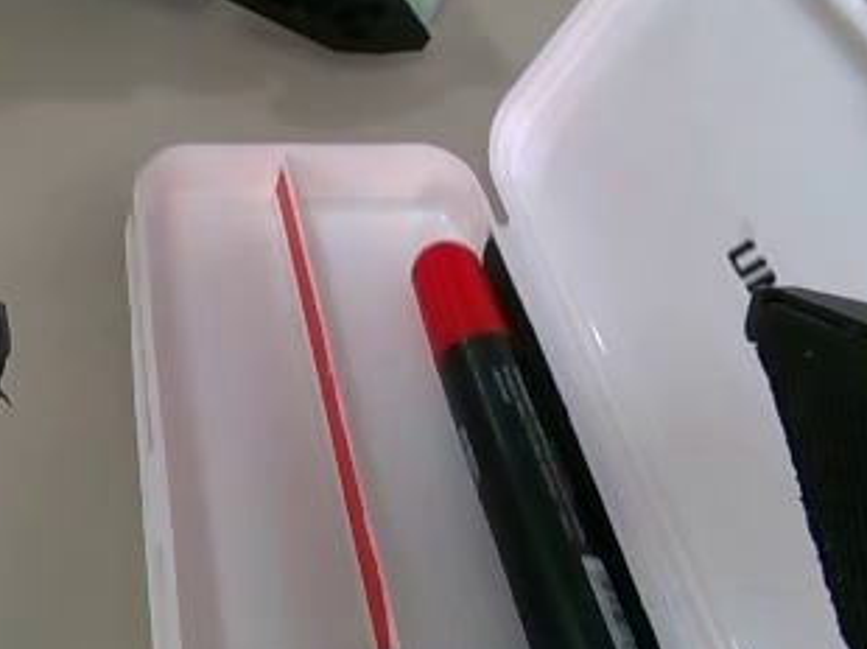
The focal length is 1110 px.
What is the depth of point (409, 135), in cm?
31.7
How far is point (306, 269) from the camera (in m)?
0.256
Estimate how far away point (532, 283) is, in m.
0.248
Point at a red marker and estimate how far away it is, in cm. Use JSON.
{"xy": [535, 530], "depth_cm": 20.6}
